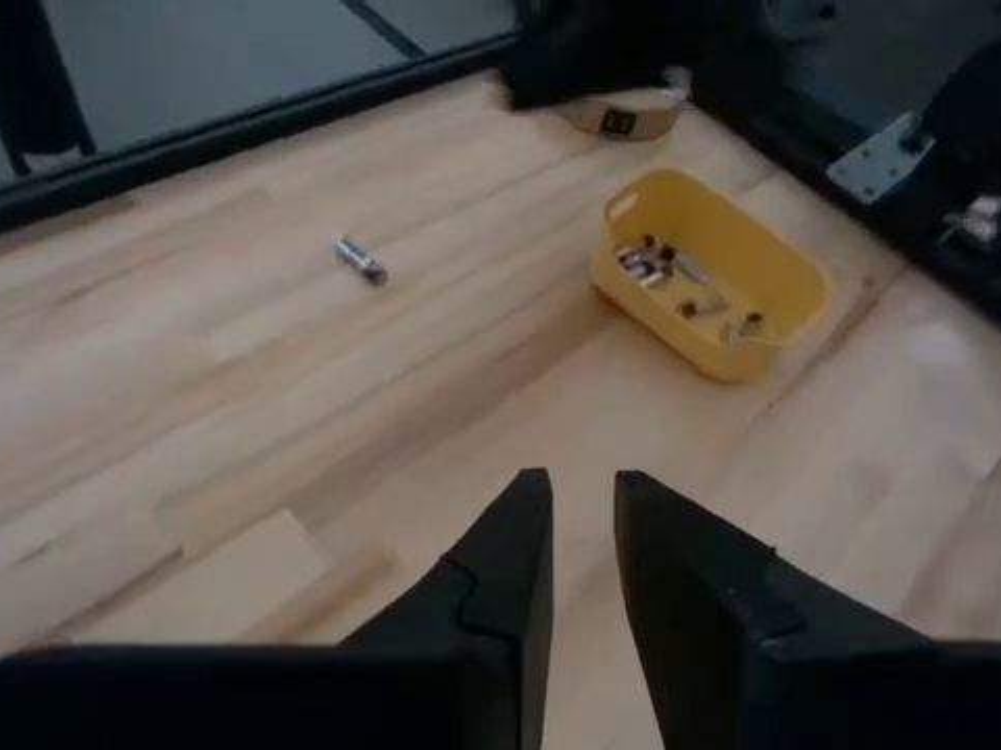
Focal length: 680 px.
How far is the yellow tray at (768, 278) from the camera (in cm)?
49.2
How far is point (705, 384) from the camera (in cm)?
45.9
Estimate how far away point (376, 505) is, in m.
0.36
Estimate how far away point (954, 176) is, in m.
0.55
